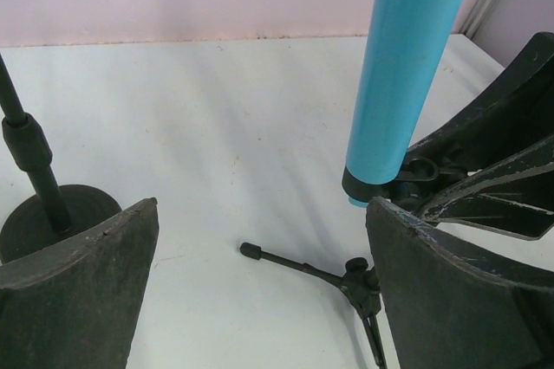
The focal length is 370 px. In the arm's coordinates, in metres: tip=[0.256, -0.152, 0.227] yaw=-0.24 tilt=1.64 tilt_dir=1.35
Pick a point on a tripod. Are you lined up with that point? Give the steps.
Tripod: at (356, 284)
Spot straight below the gripper: below the picture
Offset right in the picture: about 0.115 m
Offset up in the picture: about 0.065 m
Picture right, in the arm's axes = (cos(yaw), sin(yaw)) = (cos(-0.24), sin(-0.24)) = (0.971, -0.238)
Picture up, in the arm's axes = (-sin(yaw), cos(yaw)) = (0.238, 0.971)
Move = offset right * picture right + offset up * picture up = 0.115 * (0.971, -0.238) + 0.065 * (0.238, 0.971) = (0.127, 0.036) m
Target = tip + move = (0.256, -0.152) + (0.127, 0.036) = (0.383, -0.116) m
Distance to move = sqrt(0.127^2 + 0.036^2) = 0.132 m
Lined up (within 0.02 m)? 0.132 >= 0.02, so no
